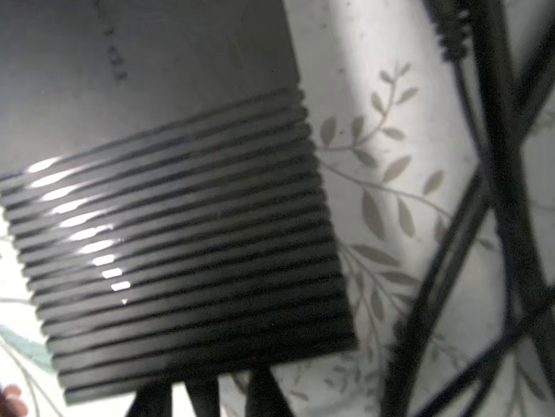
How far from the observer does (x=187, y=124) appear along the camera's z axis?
0.067 metres

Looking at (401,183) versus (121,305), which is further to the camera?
(401,183)

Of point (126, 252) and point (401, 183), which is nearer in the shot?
point (126, 252)

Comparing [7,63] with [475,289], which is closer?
[7,63]

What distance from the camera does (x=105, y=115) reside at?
65 mm

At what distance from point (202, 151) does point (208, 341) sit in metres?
0.039

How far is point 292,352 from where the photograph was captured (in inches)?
3.21

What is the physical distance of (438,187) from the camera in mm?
99

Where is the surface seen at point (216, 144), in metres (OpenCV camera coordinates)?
(-0.013, -0.012, 0.068)

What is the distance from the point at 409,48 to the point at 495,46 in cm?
1.7

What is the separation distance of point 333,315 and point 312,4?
0.067 metres

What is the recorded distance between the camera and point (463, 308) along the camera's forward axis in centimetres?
10.9

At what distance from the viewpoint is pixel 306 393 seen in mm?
112

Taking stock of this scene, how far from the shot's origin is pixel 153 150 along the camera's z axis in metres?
0.067

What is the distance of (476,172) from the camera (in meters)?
0.099

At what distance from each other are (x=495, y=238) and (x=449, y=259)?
1.3 centimetres

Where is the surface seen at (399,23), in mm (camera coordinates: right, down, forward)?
(28, -42, 88)

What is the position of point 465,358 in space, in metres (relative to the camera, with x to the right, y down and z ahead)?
(0.050, 0.038, 0.113)

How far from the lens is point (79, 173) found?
67mm

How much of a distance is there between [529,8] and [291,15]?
5.4 centimetres

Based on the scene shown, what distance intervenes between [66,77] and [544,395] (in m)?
0.145
